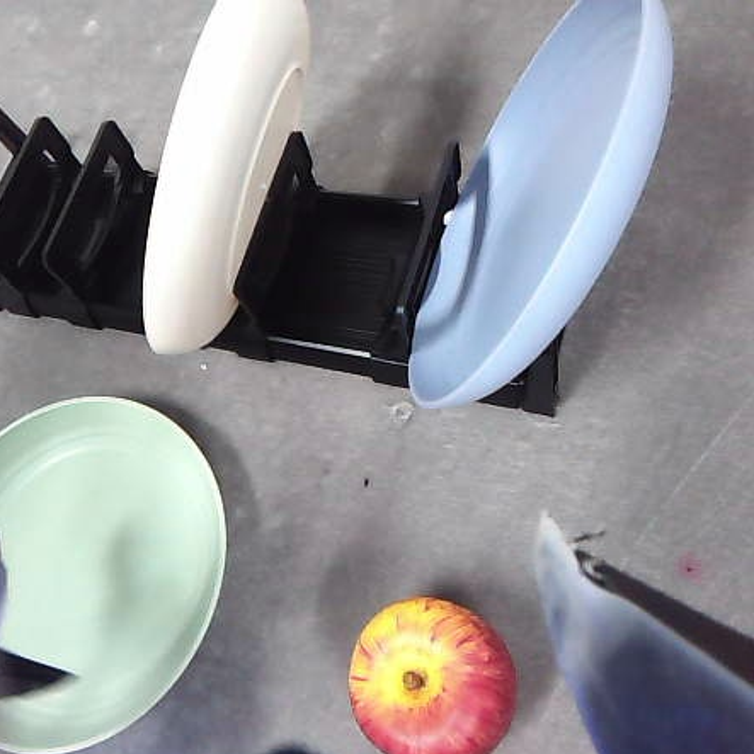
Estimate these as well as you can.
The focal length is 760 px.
Query: How distant is the plate rack near (334, 271) from the gripper fingertips?
Result: 35.3 centimeters.
